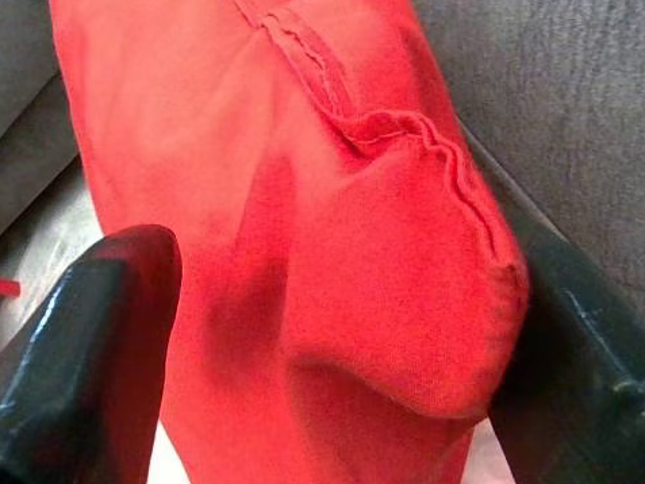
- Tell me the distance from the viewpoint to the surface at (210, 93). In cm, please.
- approx. 12.5 cm
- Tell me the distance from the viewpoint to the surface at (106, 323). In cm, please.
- approx. 6.2 cm
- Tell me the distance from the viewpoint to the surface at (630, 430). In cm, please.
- approx. 5.9 cm
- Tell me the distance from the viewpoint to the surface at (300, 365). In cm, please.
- approx. 8.2 cm
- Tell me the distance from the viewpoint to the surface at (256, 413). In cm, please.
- approx. 11.1 cm
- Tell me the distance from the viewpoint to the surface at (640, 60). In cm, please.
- approx. 13.7 cm
